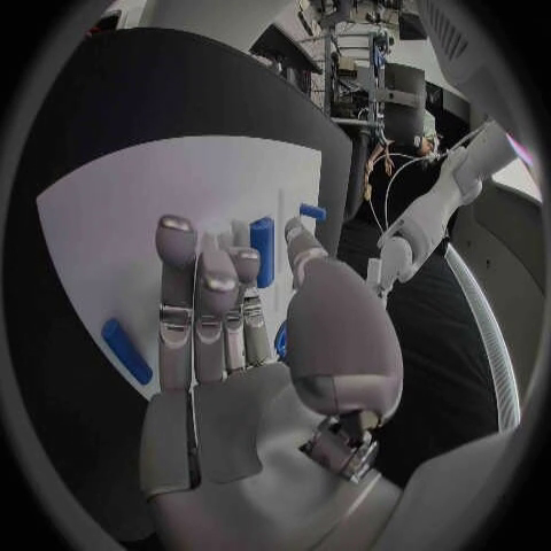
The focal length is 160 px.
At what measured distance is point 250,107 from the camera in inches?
4.66

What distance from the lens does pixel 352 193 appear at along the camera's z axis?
1.256 meters

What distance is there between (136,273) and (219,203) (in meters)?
0.082

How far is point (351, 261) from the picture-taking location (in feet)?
5.496

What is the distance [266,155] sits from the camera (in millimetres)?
153

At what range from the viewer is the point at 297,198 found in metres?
0.233

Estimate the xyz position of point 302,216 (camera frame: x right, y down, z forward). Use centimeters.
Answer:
(5.5, -8.2, 26.0)

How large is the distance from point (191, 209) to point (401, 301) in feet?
5.524

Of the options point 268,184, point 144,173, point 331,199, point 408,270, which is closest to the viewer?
point 144,173

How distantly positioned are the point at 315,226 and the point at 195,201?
291 millimetres

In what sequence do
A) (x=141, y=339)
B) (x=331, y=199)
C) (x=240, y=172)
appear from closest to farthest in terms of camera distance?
(x=141, y=339)
(x=240, y=172)
(x=331, y=199)

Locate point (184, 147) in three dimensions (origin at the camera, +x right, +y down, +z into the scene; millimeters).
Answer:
(-61, -72, 85)

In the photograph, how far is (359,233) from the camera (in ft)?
7.022

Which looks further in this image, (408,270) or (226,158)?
(408,270)

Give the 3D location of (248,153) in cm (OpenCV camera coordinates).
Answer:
(-2.2, -9.6, 13.3)

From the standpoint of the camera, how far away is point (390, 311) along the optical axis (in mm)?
1094

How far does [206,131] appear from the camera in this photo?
0.095 m

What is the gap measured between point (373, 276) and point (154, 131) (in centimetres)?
38.2

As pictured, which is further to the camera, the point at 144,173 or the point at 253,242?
the point at 253,242

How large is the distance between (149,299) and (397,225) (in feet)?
1.538

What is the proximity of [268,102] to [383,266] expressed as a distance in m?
0.334

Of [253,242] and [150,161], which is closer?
[150,161]

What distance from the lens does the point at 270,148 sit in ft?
0.505
